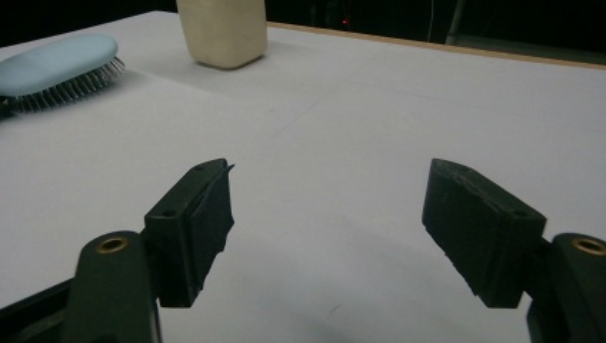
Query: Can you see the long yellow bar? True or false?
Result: False
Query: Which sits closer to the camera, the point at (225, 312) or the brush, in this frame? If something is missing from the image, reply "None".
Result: The point at (225, 312)
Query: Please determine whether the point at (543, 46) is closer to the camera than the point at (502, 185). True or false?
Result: False
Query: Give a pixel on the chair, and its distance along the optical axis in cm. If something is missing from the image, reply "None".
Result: None
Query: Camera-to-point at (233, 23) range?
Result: 33.3 cm
